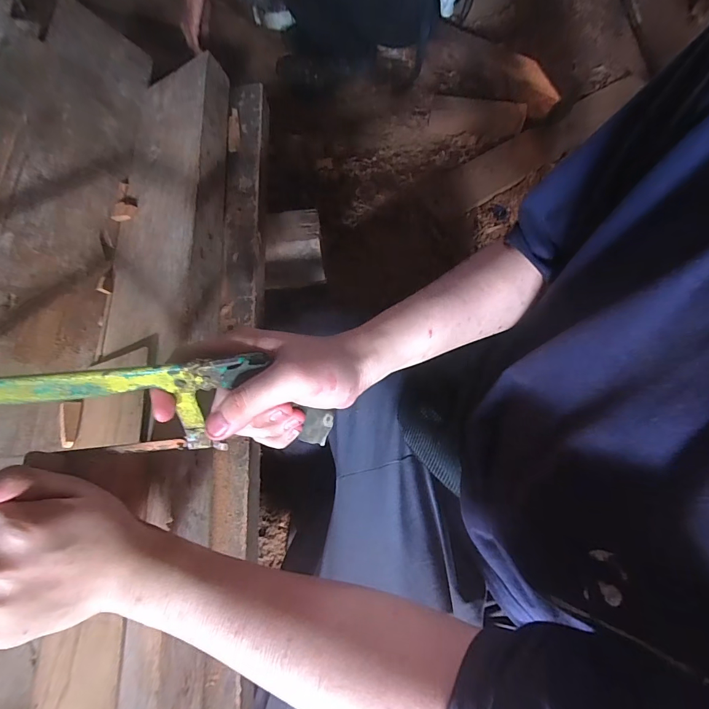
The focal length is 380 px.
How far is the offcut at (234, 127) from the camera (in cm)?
62.1
